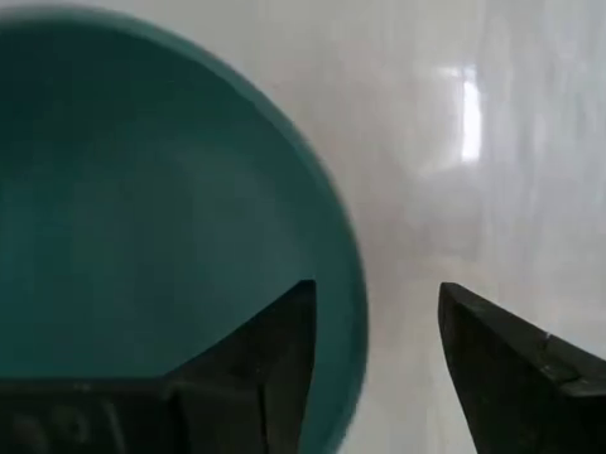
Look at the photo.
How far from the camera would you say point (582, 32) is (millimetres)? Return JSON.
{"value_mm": 164}
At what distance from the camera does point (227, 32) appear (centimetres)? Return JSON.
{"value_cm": 18.7}
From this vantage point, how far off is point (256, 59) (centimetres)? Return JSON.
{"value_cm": 18.6}
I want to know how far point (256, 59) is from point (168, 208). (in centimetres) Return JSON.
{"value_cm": 7.8}
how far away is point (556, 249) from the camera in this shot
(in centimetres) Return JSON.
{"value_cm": 17.5}
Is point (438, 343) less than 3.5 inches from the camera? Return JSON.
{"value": false}
